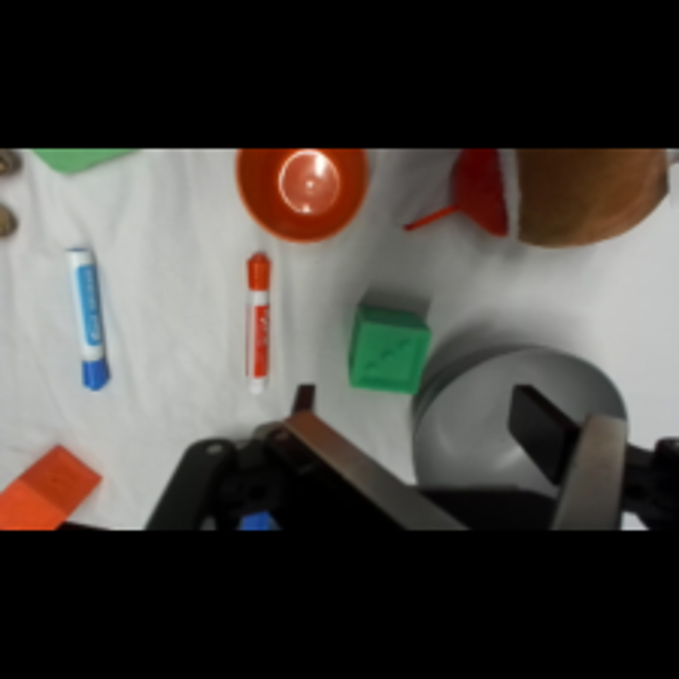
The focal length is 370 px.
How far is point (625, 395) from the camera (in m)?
0.360
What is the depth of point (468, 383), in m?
0.346
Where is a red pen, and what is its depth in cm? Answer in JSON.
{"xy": [259, 268], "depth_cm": 29.8}
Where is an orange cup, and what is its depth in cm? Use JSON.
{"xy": [295, 195], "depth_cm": 29.3}
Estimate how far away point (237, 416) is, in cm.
35.4
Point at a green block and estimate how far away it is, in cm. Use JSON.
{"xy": [389, 350], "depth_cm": 28.0}
